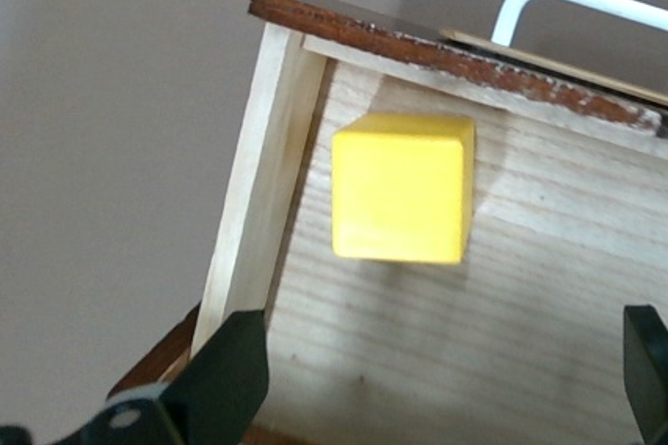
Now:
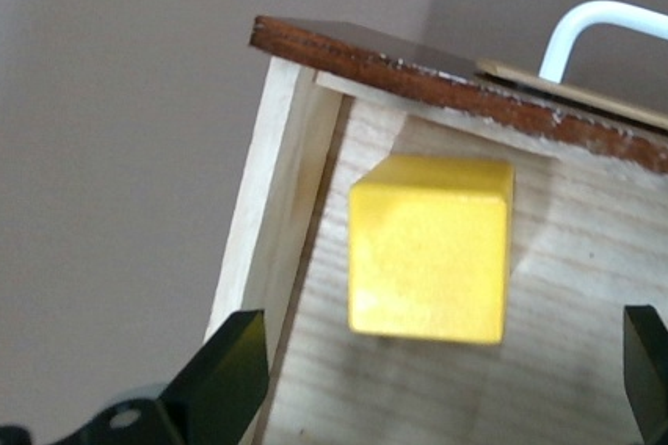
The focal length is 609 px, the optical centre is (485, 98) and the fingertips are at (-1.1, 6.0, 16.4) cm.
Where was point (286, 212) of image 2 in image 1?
[278, 158]
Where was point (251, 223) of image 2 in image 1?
[249, 165]
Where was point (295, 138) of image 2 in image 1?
[286, 95]
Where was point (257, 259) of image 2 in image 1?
[255, 196]
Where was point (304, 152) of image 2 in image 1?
[294, 109]
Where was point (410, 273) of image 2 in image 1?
[384, 206]
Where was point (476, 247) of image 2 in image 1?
[439, 183]
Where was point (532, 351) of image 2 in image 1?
[492, 282]
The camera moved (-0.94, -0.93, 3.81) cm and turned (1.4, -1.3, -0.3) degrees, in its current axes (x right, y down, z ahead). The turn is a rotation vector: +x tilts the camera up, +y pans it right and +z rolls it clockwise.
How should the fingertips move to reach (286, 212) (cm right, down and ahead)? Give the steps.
Match in image 1: (278, 158)
Lens distortion: small
With the camera's turn undone = (278, 158) rotated by (-1.4, 1.3, 0.3) degrees = (292, 172)
Shift in y = 172 - 212 = -40 px
Pixels from centre = 172 - 98 = 74 px
Depth = (focal length * move down - pixels from centre * move ahead) / shift = (609 * (-0.93) - 74 * 3.81) / (-40) = (-566.37 - 281.94) / (-40) = -848.31 / (-40) = 21.2 cm
Right of the camera = (x - centre x) * depth / focal length = (286 - 485) * 21.2 / 609 = -6.9 cm
Down from the camera = (y - centre y) * depth / focal length = (212 - 98) * 21.2 / 609 = 4.0 cm
Offset = (right, down, depth) - fingertips = (-6.9, 4.0, 21.2) - (-1.1, 6.0, 16.4) = (-5.8, -2.0, 4.8) cm
Between the fingers? no
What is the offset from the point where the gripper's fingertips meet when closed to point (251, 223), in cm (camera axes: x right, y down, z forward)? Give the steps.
Match in image 1: (249, 165)
Lens distortion: small
With the camera's turn undone = (249, 165) rotated by (-1.4, 1.3, 0.3) degrees = (264, 178)
Shift in y = 178 - 223 = -45 px
Pixels from centre = 178 - 98 = 80 px
Depth = (focal length * move down - pixels from centre * move ahead) / shift = (609 * (-0.93) - 80 * 3.81) / (-45) = (-566.37 - 304.8) / (-45) = -871.17 / (-45) = 19.4 cm
Right of the camera = (x - centre x) * depth / focal length = (251 - 485) * 19.4 / 609 = -7.5 cm
Down from the camera = (y - centre y) * depth / focal length = (223 - 98) * 19.4 / 609 = 4.0 cm
Offset = (right, down, depth) - fingertips = (-7.5, 4.0, 19.4) - (-1.1, 6.0, 16.4) = (-6.4, -2.0, 3.0) cm
Between the fingers? no
